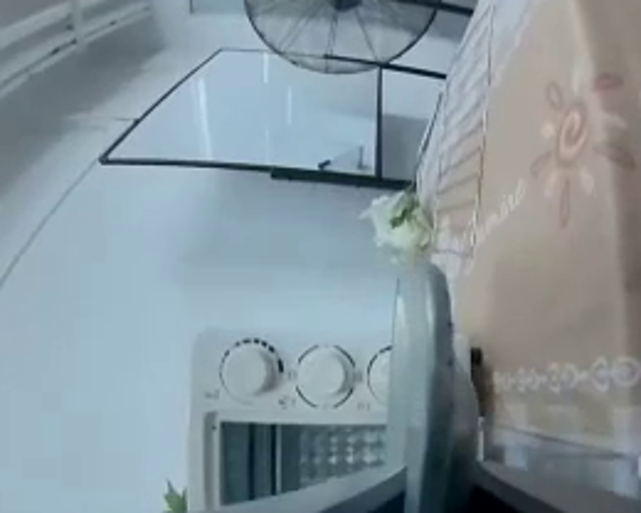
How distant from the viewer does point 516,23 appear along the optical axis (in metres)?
0.302

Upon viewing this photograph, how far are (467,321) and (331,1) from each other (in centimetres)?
149.8

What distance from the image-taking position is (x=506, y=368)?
0.277 m

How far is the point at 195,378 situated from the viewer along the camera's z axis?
0.322 m

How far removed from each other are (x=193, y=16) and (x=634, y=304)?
138.19 inches

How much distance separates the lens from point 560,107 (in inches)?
8.51

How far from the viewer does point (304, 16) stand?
4.735 ft

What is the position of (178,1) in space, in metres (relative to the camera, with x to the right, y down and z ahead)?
(-1.216, -1.954, 2.748)

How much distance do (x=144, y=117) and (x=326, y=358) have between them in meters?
1.436

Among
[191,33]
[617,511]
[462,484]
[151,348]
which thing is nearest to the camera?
[617,511]

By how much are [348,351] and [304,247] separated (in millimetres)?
1035

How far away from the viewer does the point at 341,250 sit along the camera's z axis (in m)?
1.336

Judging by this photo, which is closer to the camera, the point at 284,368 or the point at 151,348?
the point at 284,368

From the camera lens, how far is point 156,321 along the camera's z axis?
45.03 inches

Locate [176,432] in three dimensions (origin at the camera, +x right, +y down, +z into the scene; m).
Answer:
(-0.376, 0.421, 0.902)

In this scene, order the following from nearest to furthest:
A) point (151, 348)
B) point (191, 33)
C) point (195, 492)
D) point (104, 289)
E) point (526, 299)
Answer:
point (526, 299) < point (195, 492) < point (151, 348) < point (104, 289) < point (191, 33)

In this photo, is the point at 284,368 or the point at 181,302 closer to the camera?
the point at 284,368

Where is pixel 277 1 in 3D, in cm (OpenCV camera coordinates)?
(-22.7, -101.0, 141.2)

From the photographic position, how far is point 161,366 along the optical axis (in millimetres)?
1036

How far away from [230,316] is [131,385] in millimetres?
333

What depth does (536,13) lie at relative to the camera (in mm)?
259

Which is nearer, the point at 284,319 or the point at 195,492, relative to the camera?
the point at 195,492

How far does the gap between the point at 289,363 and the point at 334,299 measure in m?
0.868
